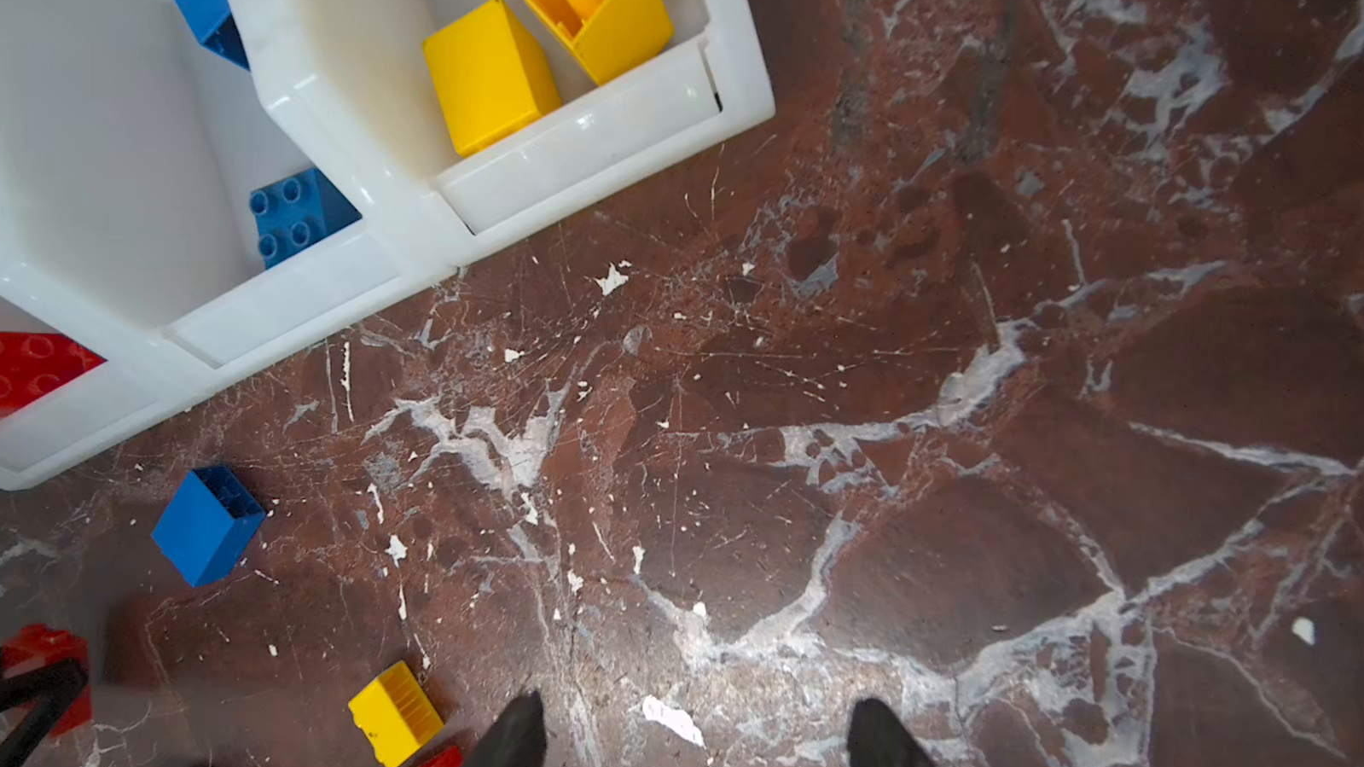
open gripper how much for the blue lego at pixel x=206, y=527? approx. 3.6 centimeters
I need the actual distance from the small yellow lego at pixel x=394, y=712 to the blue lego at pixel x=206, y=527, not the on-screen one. approx. 11.5 centimeters
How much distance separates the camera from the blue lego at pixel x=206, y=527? approx. 25.2 centimeters
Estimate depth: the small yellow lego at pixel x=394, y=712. approx. 23.2 centimeters
